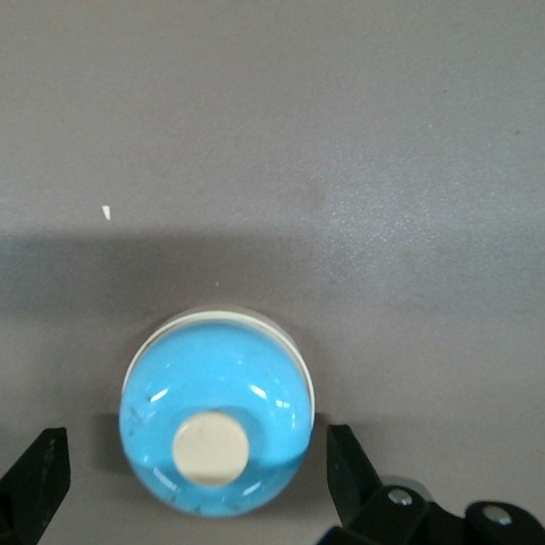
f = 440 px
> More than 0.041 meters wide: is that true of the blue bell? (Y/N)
Y.
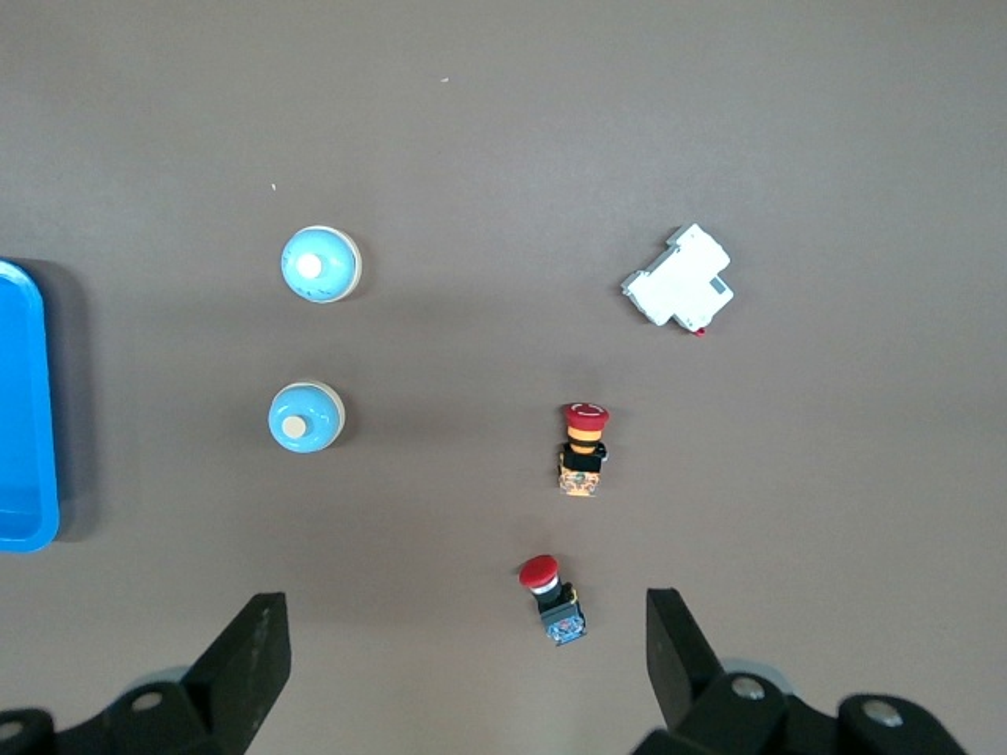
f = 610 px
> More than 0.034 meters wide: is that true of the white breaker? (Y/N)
Y.
